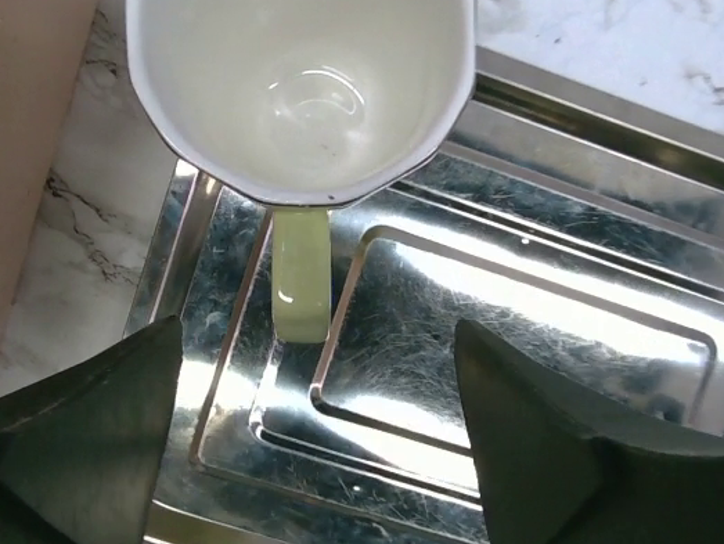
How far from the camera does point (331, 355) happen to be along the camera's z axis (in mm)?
247

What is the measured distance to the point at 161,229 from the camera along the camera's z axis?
235 mm

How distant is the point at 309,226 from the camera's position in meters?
0.14

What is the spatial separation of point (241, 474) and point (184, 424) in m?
0.04

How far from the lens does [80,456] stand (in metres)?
0.09

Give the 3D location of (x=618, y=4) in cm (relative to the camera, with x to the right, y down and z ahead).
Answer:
(11.5, -12.0, 24.4)

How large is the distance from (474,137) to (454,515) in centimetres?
17.6

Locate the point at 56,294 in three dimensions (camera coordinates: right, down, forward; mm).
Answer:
(-136, 10, 235)

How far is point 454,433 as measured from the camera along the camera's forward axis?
0.838ft

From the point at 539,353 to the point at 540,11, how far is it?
0.507ft

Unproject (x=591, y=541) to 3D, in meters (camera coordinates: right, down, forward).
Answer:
(0.030, 0.035, 0.071)

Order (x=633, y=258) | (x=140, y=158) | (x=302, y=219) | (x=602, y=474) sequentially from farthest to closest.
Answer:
(x=633, y=258)
(x=140, y=158)
(x=302, y=219)
(x=602, y=474)

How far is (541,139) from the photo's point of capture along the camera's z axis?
9.69 inches

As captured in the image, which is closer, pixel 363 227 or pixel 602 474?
pixel 602 474

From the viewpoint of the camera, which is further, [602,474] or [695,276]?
[695,276]

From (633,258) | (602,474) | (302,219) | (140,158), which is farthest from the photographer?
(633,258)

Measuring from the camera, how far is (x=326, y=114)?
8.59 inches

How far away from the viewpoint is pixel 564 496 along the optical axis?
0.08 m

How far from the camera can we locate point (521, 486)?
0.10 m

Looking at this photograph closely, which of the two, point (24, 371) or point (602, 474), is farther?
point (24, 371)

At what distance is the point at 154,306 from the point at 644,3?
0.849 feet

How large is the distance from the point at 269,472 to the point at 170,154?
0.494ft

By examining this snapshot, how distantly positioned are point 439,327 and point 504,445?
0.14 metres
